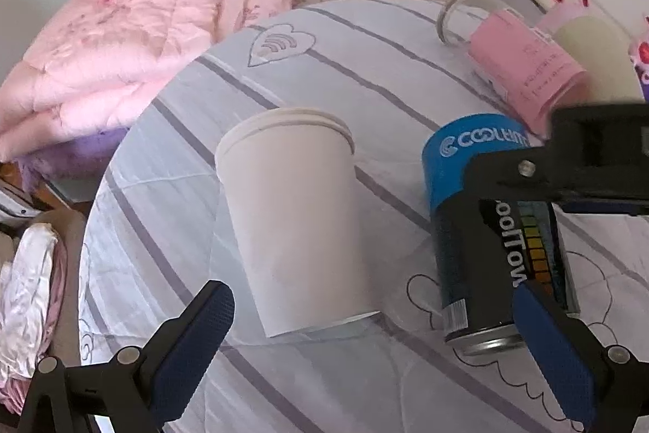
How wide does the hand have to open to take the white paper cup at (285, 165)? Use cm.
approximately 5 cm
I want to know how far the white paper cup at (285, 165) is from the camera. Use cm.
approximately 14 cm
Tell me the distance from the viewpoint to the striped sheet at (361, 427). Use cm.
approximately 13 cm
Could you estimate how far the pink quilt at (152, 12) is from the camera? Use cm.
approximately 64 cm
